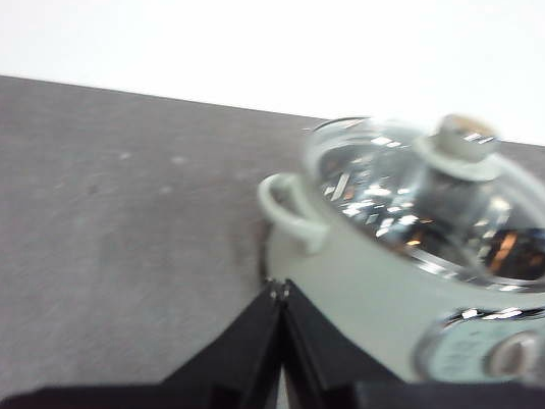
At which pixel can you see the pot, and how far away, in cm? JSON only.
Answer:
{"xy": [375, 293], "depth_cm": 31.4}

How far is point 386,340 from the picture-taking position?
0.323 meters

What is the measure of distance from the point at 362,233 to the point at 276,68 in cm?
51.5

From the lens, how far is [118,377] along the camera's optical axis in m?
0.332

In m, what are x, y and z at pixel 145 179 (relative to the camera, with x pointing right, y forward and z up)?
(-0.149, 0.544, 0.030)

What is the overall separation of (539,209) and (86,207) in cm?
43.3

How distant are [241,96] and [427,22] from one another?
0.329 metres

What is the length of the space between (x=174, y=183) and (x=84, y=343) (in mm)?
240

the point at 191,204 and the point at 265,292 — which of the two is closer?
the point at 265,292

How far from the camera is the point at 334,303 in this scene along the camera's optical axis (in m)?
0.340

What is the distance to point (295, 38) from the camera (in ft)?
2.410

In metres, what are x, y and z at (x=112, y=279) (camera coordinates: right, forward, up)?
(-0.138, 0.405, -0.065)

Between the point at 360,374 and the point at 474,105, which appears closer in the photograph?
the point at 360,374

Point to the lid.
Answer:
(396, 196)

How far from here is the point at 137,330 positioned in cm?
36.7

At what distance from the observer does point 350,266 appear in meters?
0.321

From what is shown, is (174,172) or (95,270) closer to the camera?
(95,270)

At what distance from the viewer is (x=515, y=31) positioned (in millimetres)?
800

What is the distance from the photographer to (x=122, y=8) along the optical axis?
663 mm
